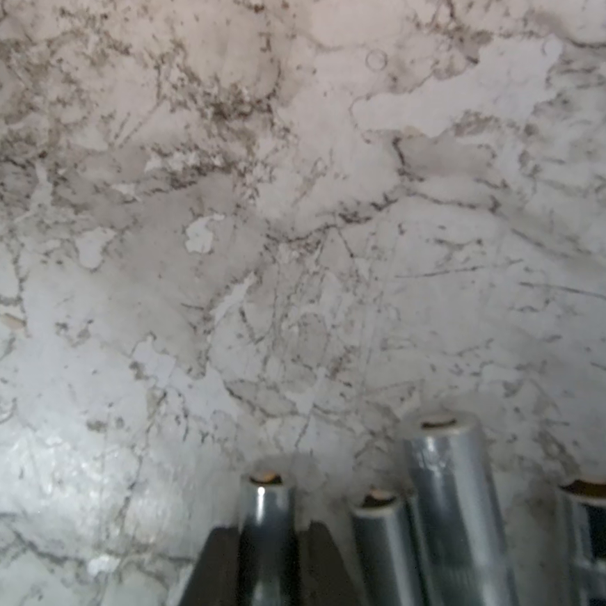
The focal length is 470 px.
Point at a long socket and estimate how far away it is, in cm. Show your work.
Pixel: (459, 518)
Opposite edges: (426, 575), (508, 559)
Apparent size = sqrt((508 - 426)^2 + (575 - 559)^2) = 84 px
Real size ≈ 1.5 cm
Distance = focal length * real size / apparent size = 470 * 1.5 / 84 = 8.4 cm
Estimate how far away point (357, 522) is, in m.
0.091
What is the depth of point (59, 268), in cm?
10.7
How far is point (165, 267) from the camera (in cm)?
10.6
